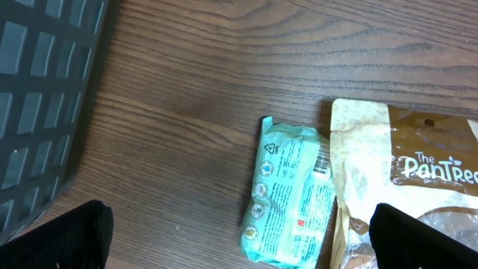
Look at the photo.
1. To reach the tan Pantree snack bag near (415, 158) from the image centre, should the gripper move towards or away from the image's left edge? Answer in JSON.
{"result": "away from"}
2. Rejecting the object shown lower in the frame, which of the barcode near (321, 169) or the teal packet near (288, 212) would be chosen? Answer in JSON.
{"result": "the barcode"}
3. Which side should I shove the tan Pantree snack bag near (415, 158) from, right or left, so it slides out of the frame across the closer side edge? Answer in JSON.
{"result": "left"}
